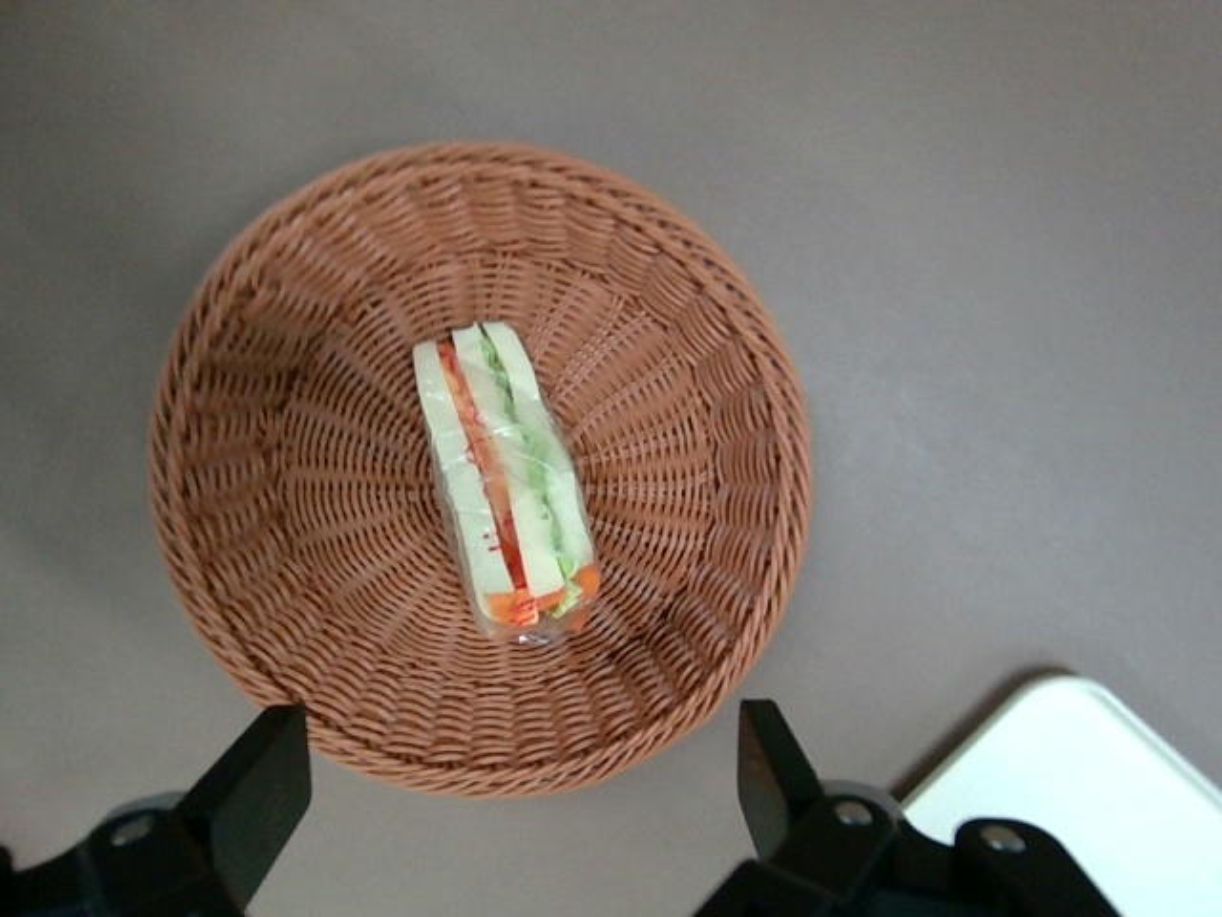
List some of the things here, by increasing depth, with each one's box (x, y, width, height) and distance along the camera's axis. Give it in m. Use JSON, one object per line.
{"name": "wrapped sandwich", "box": [412, 323, 188, 319], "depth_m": 0.274}
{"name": "brown wicker basket", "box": [151, 143, 660, 654], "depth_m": 0.368}
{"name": "white rectangular board", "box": [903, 676, 319, 241], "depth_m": 0.399}

